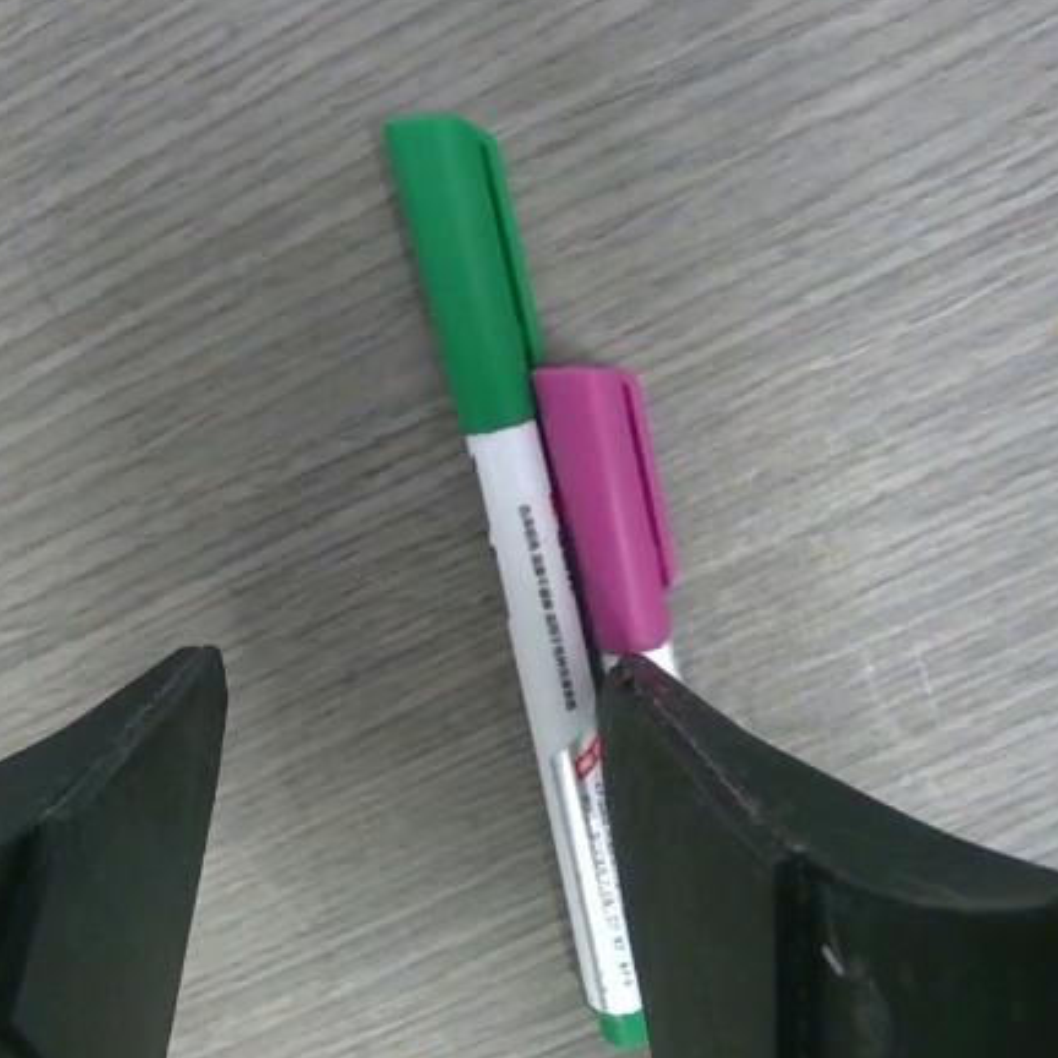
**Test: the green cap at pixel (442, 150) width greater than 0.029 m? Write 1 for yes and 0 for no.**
0

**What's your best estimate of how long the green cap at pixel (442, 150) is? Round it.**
0.04 m

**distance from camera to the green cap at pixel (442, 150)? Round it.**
0.14 m

